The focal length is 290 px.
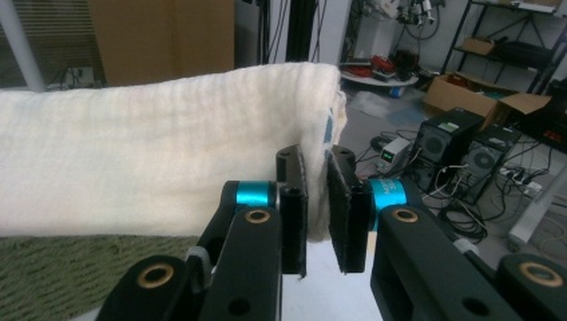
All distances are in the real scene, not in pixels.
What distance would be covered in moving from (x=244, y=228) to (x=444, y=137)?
61.84 inches

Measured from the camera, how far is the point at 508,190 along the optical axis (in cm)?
167.6

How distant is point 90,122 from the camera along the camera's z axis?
151 mm

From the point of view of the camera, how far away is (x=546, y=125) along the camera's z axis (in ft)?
7.068

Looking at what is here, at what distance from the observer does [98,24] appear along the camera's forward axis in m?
1.435

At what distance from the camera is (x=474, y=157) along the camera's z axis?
142.9 cm

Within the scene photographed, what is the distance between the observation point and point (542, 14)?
7.502 ft

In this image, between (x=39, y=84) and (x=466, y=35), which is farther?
(x=466, y=35)

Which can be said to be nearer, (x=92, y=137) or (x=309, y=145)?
(x=309, y=145)

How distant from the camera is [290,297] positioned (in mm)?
334

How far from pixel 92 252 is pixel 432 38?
11.115ft

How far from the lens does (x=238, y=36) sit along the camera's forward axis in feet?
7.172

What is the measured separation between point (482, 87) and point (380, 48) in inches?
39.83

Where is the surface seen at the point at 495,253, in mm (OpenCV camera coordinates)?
(949, 418, 1290)

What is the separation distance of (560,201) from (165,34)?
7.797 feet

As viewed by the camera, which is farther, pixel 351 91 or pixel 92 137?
pixel 351 91

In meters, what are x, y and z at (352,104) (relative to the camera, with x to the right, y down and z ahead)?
(0.604, -0.480, 2.539)
